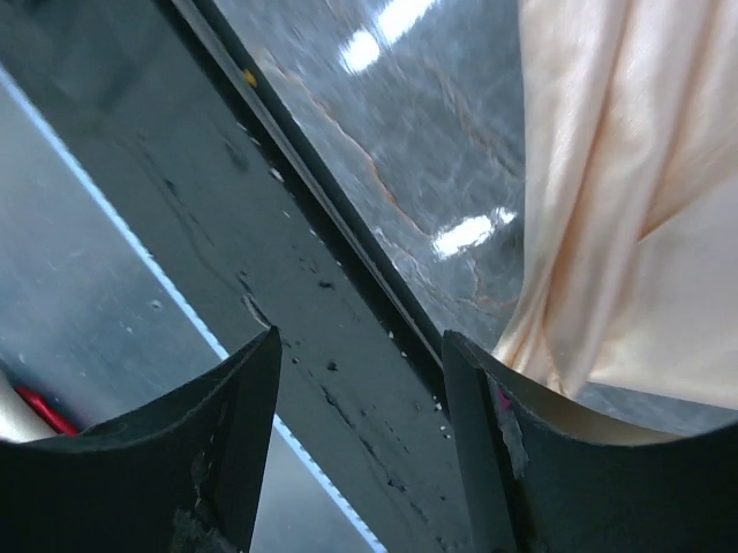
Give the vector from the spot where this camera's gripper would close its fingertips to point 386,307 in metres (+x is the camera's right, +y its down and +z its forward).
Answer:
(0.011, -0.007, 0.061)

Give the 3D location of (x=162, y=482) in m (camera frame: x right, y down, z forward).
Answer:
(-0.029, 0.029, 0.063)

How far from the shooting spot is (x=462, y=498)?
0.247m

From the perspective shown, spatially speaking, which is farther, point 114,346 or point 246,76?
point 114,346

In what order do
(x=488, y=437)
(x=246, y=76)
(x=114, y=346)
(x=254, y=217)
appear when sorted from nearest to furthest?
(x=488, y=437) → (x=246, y=76) → (x=254, y=217) → (x=114, y=346)

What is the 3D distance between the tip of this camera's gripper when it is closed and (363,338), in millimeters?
74

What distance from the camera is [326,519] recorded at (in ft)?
1.058

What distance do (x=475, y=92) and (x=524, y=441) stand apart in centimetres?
11.4

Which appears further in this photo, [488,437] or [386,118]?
[386,118]

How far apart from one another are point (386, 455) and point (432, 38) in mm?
211

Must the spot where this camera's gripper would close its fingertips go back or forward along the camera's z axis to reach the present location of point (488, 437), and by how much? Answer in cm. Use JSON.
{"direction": "back", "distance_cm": 5.3}

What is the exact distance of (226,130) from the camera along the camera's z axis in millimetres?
199

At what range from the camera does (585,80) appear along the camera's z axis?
0.420 ft

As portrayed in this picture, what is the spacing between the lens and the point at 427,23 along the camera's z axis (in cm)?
14.3

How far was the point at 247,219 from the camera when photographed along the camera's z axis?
0.715ft

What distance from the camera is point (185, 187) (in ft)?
0.738

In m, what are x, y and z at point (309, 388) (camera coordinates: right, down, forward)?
(-0.033, 0.063, 0.256)

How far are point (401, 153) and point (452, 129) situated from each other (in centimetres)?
2.1

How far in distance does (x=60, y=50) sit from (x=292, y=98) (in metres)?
0.133

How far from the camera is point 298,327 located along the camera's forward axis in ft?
0.779

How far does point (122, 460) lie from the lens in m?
0.053

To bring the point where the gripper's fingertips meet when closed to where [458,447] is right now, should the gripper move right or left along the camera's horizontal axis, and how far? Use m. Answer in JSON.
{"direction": "right", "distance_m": 0.028}

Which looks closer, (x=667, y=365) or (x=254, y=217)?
(x=667, y=365)

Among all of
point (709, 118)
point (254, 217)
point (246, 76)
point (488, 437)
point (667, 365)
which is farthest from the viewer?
point (254, 217)

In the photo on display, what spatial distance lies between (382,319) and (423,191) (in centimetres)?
6.8

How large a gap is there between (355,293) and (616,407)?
4.66 inches

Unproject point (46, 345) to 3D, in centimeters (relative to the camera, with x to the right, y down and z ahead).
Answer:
(-29.0, 6.1, 40.4)
